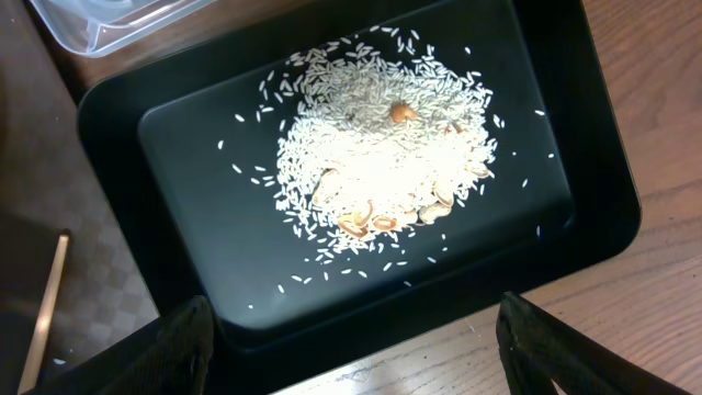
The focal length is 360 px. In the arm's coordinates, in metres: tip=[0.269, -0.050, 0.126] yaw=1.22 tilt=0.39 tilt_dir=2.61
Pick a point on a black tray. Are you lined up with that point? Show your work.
Black tray: pixel (157, 111)
Where the gripper would land: (333, 241)
Error right in the image ≈ -0.107 m
Error up in the image ≈ 0.081 m
Image right, in the arm's axes = (cos(yaw), sin(yaw)) = (cos(1.22), sin(1.22)) = (0.344, 0.939)
Image up, in the arm's axes = (-sin(yaw), cos(yaw)) = (-0.939, 0.344)
Move = error right * image right + error up * image up = -0.107 * (0.344, 0.939) + 0.081 * (-0.939, 0.344) = (-0.113, -0.073) m
New position = tip + move = (0.269, -0.050) + (-0.113, -0.073) = (0.156, -0.123) m
Distance to move = sqrt((-0.113)^2 + (-0.073)^2) = 0.135 m
Lined up (within 0.02 m)? 0.135 >= 0.02, so no
